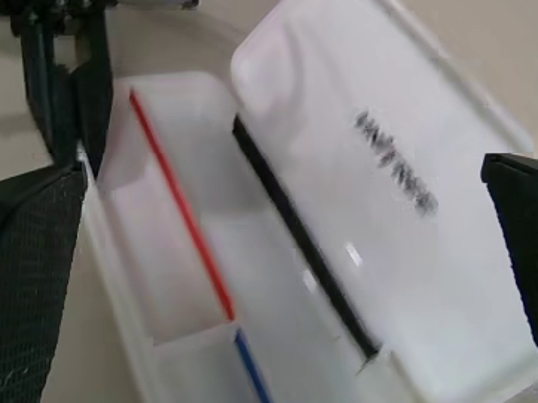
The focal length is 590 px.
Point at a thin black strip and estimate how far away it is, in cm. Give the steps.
Location: (305, 244)
Edge pixels: (233, 123), (374, 358)
Span in pixels = √((374 − 233)² + (358 − 123)²) = 274 px
Actual span ≈ 13.0 cm
Distance from the camera = focal length × actual span / span in pixels = 590 × 13.0 / 274 = 28.0 cm
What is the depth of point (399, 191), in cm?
23.0
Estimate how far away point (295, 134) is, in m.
0.271
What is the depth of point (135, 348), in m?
0.219
